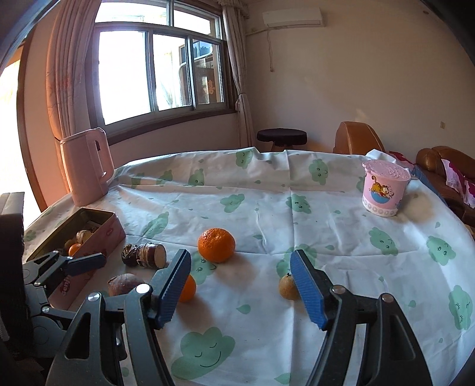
> Relative to the small orange near 216,244, where is the small tan fruit near 287,288 along the camera's left/right, up/down and forward/back axes?
right: 7.4 cm, down: 3.6 cm and back: 4.9 cm
> Is the small orange near 216,244 narrow enough to fit in a gripper that opens to 2.8 cm?
no
